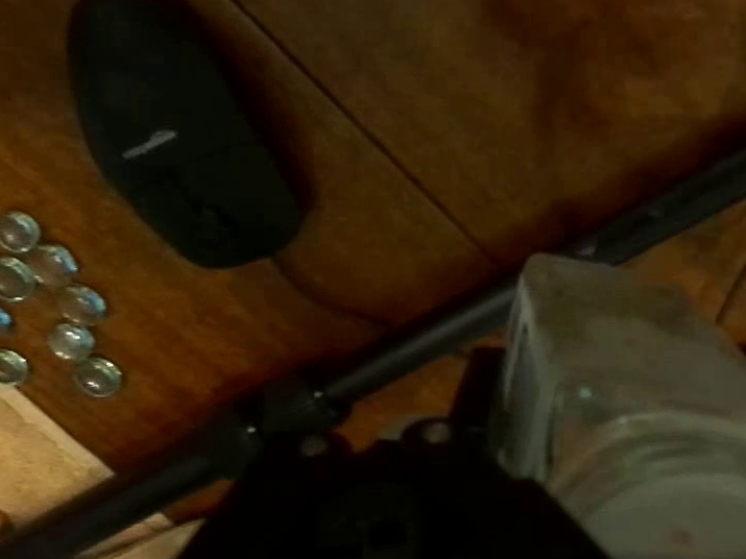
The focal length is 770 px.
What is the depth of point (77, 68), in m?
0.262
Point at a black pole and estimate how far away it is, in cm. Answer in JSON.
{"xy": [216, 453], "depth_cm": 33.2}
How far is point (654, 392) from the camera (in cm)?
12.6
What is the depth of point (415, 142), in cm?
28.4
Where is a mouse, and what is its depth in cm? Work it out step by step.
Location: (184, 158)
Edge pixels: (95, 163), (241, 90)
Size in pixels = sqrt((241 - 95)**2 + (163 - 90)**2) = 163 px
True size ~ 5.9 cm
Distance from the camera = focal length * true size / size in pixels = 770 * 5.9 / 163 = 27.9 cm
